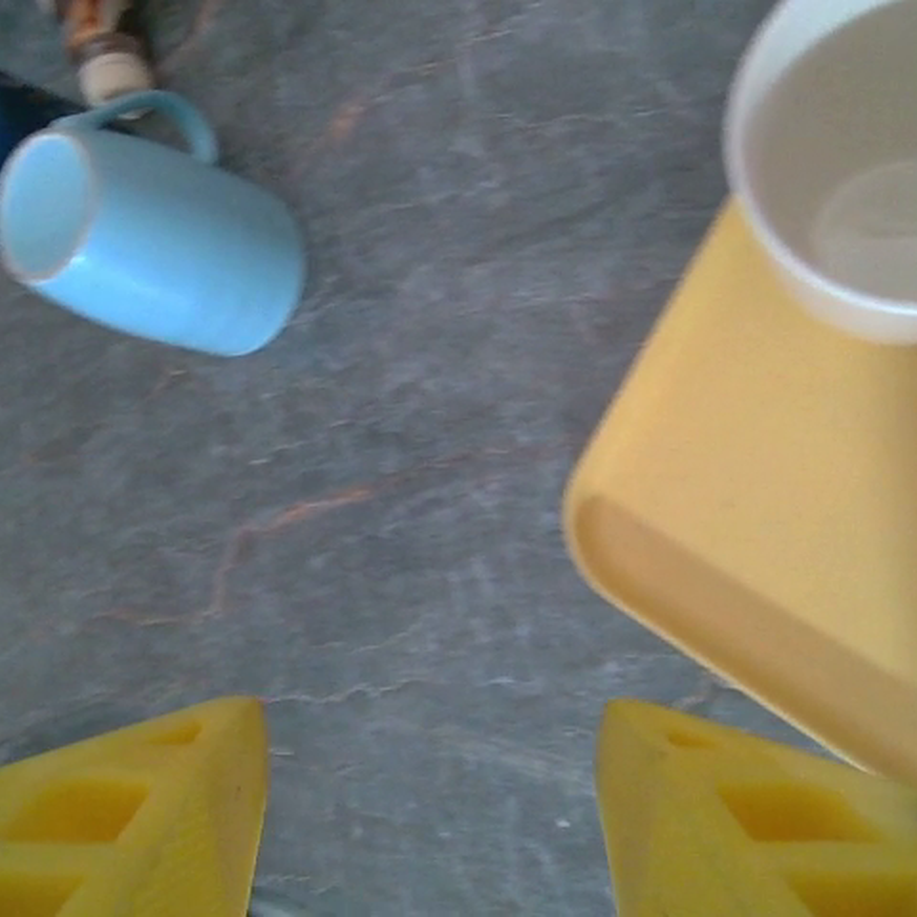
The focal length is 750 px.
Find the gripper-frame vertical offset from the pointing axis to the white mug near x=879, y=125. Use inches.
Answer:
up 2.5 in
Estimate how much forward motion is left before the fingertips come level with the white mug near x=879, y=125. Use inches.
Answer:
about 6.3 in
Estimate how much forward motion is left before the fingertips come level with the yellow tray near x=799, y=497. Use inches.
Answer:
about 5.7 in
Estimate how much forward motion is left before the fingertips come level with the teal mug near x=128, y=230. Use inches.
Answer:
about 8.4 in
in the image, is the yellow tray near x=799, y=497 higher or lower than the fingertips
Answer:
higher
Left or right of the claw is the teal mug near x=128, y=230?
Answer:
left
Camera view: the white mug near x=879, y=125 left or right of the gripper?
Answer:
right
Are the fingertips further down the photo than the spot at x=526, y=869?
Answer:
no
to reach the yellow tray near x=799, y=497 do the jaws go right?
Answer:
yes
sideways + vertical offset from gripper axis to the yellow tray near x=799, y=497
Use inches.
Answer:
right 4.7 in / down 1.9 in
